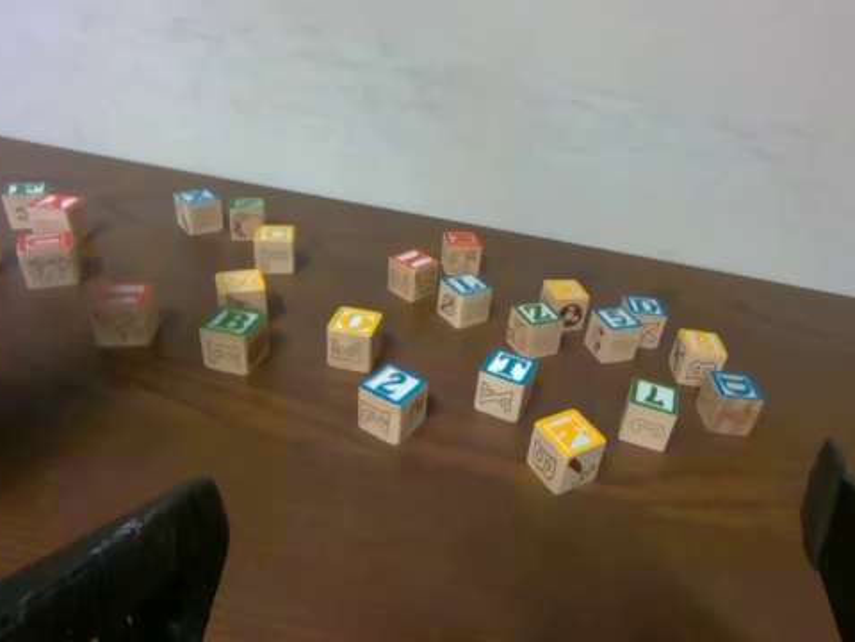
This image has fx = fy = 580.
lens-to-yellow-topped cube at column 355, row 337 distance (cm): 36.9
grip width for the yellow-topped cube at column 355, row 337 (cm): 3.3
the yellow block at column 572, row 434 depth value (cm): 31.3
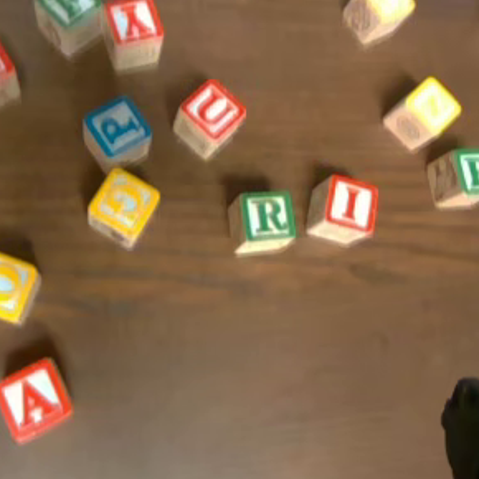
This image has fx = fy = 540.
lens-to-cube at column 123, row 207 distance (cm): 29.1
grip width for the yellow block at column 431, row 103 (cm): 3.0
the yellow block at column 431, row 103 depth value (cm): 34.0
